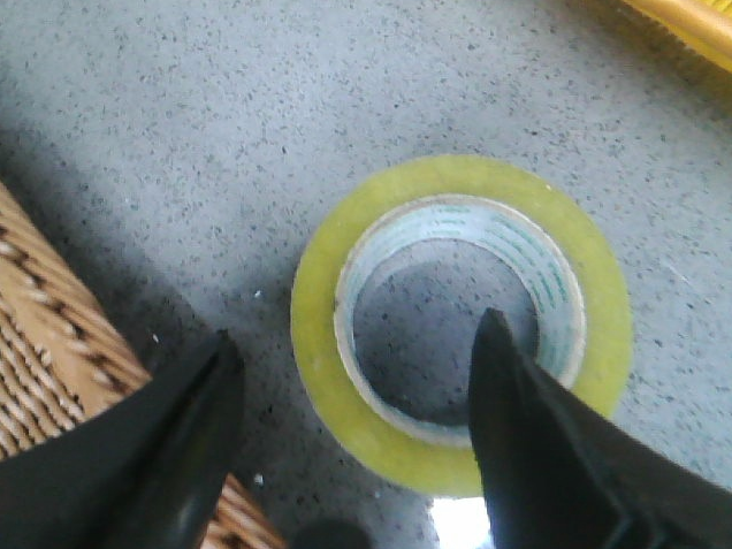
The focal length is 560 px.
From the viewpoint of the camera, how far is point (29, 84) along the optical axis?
0.27 meters

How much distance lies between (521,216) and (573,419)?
11.9 cm

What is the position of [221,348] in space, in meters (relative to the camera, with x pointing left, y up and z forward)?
(0.027, -0.014, 0.108)

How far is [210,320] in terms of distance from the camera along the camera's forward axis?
23.9 cm

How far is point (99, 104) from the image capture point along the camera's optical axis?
26.4 centimetres

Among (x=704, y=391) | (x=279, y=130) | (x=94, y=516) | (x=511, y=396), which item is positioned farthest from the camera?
(x=279, y=130)

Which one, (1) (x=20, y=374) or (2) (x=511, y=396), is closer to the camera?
(2) (x=511, y=396)

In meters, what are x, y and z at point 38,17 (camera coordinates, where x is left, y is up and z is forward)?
(0.162, 0.127, 0.275)

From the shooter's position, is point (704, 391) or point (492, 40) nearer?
point (704, 391)

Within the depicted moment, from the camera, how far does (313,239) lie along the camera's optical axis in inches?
7.68

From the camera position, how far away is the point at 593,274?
18.8 centimetres

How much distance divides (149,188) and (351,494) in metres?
0.16

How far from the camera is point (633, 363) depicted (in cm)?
22.7

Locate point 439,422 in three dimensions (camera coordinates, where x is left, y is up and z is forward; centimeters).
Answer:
(-2.9, -5.8, 22.6)

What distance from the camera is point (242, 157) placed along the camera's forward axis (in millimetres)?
254

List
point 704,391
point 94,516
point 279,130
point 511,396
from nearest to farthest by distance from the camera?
1. point 94,516
2. point 511,396
3. point 704,391
4. point 279,130

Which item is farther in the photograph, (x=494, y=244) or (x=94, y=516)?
(x=494, y=244)

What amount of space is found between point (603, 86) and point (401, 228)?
0.12 m

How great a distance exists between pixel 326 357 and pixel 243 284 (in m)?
0.07

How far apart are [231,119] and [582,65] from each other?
0.16 m

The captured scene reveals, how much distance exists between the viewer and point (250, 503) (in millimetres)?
164

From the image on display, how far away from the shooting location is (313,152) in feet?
0.83

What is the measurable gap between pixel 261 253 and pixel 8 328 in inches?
4.09
